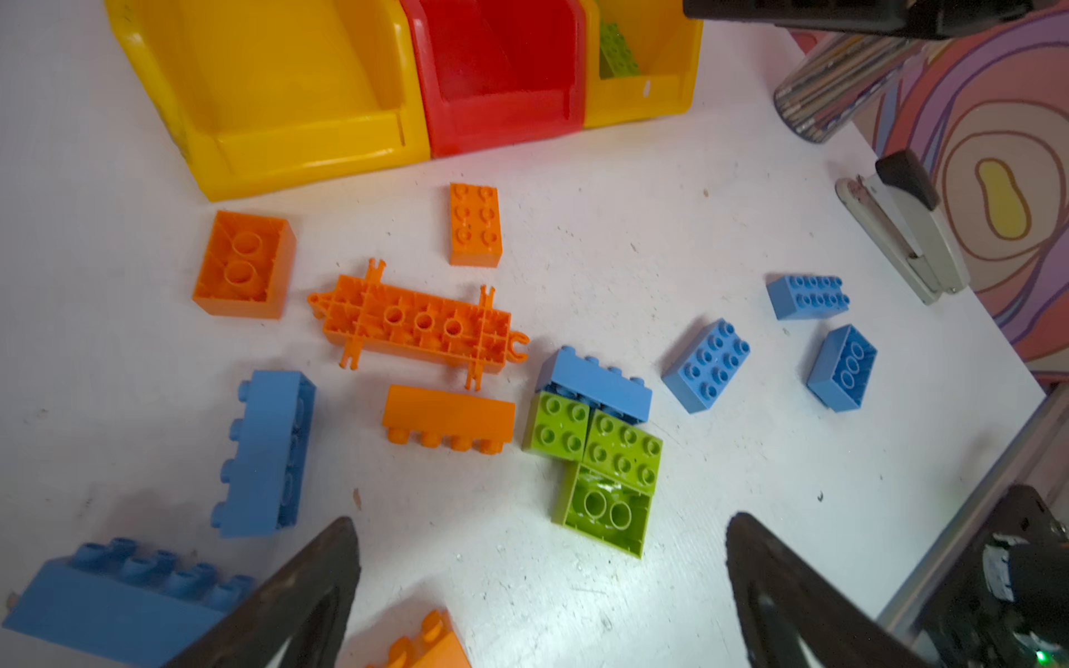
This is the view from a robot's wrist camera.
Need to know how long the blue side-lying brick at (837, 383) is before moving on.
about 6.9 centimetres

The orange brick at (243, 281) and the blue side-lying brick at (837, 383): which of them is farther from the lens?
the blue side-lying brick

